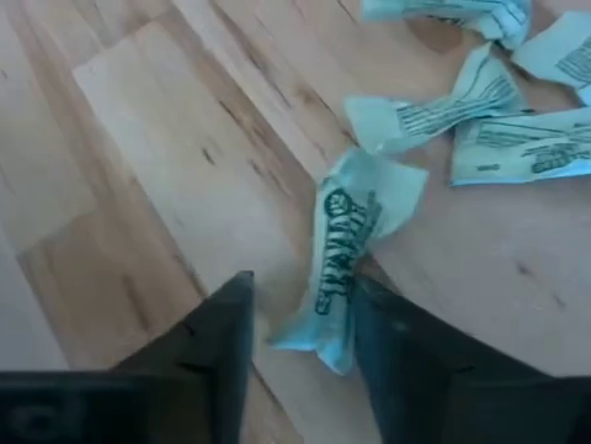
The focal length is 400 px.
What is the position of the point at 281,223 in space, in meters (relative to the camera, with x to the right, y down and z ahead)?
(-0.004, 0.001, 0.116)

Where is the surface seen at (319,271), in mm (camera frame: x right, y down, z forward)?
(6, 13, 106)

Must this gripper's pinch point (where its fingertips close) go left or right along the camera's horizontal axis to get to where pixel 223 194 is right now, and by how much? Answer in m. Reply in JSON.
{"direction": "left", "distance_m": 0.025}

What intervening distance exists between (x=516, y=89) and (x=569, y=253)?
4.9cm

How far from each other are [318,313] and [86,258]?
7.1 centimetres

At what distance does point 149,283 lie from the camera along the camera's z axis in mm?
113

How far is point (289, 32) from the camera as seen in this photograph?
13.5 centimetres

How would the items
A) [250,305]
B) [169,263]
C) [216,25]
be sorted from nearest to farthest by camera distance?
[250,305] < [169,263] < [216,25]

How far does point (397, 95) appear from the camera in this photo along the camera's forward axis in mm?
126

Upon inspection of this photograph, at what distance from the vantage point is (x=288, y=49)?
0.133 meters

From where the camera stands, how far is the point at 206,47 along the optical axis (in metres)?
0.134

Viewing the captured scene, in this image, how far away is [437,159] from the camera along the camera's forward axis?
4.71 inches

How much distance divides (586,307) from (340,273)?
64mm

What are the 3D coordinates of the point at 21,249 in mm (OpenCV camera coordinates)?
(-85, 9, 117)

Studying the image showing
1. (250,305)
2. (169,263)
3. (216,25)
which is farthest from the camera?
(216,25)

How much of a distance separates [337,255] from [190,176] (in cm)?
5.2

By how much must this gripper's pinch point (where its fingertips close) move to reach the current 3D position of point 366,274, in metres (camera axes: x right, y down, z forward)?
(0.016, -0.006, 0.000)

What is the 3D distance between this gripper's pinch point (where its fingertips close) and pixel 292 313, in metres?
0.007

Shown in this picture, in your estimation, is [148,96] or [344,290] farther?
[148,96]

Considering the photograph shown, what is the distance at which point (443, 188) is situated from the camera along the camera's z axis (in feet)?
0.384

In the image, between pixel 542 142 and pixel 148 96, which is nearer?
pixel 542 142

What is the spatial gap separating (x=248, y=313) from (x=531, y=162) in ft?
0.277

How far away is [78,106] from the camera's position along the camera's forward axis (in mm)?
130

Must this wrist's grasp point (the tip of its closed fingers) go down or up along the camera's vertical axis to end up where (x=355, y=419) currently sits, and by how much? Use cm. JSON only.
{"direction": "down", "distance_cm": 3.0}

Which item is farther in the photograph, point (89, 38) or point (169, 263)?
point (89, 38)

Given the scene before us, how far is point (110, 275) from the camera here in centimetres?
11.4
